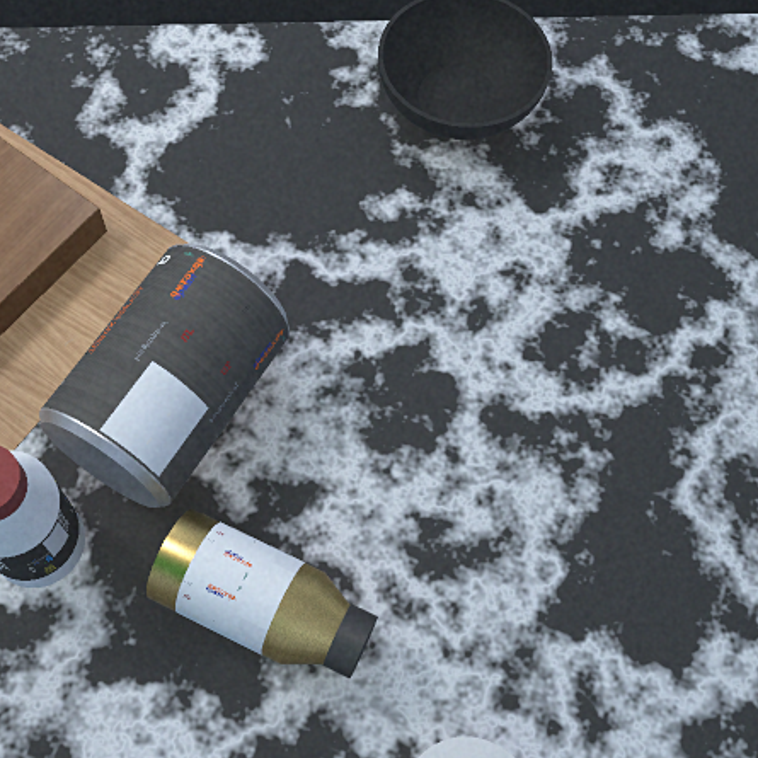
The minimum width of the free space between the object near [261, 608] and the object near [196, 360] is 10 mm.
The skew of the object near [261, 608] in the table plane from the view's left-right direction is 25 deg.
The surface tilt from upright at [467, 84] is 90 deg.
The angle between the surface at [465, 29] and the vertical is 38 deg.
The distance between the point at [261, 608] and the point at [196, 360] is 114 mm.
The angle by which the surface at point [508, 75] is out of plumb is 49 deg.
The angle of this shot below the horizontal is 65 deg.
